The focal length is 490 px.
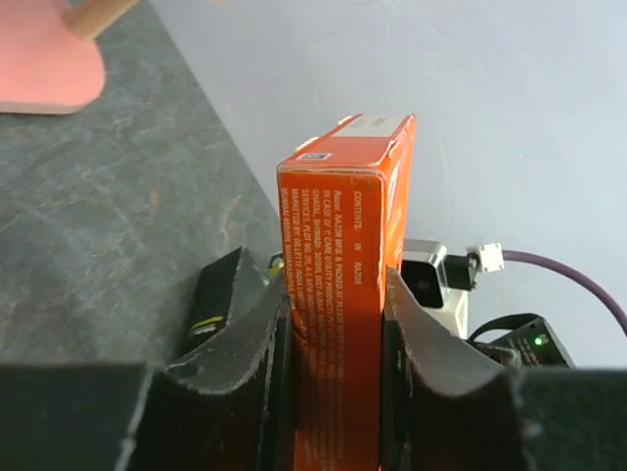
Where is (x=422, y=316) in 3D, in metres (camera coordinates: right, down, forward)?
(0.023, 0.017, 0.100)

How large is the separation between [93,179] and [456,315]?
333 millimetres

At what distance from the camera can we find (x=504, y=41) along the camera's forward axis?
652 millimetres

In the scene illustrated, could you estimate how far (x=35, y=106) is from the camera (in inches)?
15.49

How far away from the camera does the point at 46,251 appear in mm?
365

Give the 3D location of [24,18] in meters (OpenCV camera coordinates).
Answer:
(-0.246, -0.186, 0.420)

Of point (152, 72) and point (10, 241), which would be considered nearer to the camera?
point (10, 241)

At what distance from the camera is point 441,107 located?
27.34 inches

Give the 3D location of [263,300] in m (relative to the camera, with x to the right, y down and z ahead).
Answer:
(-0.011, 0.015, 0.115)

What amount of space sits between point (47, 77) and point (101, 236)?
0.459ft

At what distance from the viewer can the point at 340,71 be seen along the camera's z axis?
2.353 ft

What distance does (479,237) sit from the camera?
726 mm

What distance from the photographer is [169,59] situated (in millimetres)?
701

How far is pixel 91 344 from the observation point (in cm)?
36.0

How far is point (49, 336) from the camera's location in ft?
1.10

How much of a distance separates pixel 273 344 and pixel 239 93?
71.8cm

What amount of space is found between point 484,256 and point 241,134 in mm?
538

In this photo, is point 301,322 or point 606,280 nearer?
point 301,322

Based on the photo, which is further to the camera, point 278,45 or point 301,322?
point 278,45

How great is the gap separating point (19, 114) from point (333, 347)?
0.40m

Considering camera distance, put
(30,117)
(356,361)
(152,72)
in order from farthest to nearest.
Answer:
1. (152,72)
2. (30,117)
3. (356,361)

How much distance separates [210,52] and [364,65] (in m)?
0.24

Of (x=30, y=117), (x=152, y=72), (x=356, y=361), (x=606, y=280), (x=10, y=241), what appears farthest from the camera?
(x=606, y=280)
